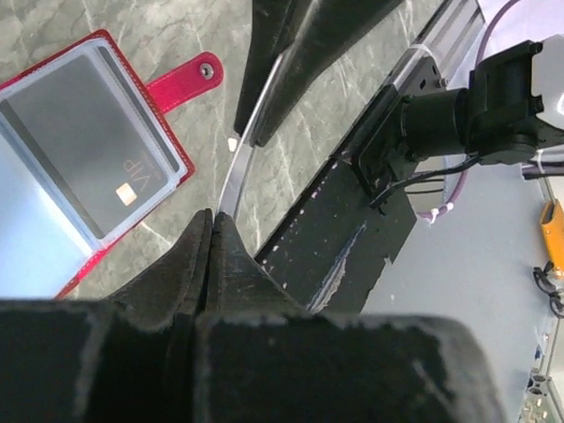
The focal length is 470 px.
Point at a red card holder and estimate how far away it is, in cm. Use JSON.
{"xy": [197, 76], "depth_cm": 27.9}
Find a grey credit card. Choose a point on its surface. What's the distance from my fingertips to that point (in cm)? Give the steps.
Where the fingertips would meet: pixel (216, 222), depth ≈ 14.9 cm
Grey credit card: pixel (67, 116), depth ≈ 24.0 cm
Forward = object depth - fingertip depth = 24.0 - 14.9 = 9.1 cm
Right of the fingertips ≈ -8.1 cm
Down from the fingertips ≈ -4.4 cm
Total distance = √(forward² + right² + down²) = √(9.1² + (-8.1)² + (-4.4)²) = 13.0 cm
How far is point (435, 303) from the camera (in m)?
0.497
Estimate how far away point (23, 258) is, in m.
0.219
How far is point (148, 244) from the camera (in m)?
0.281
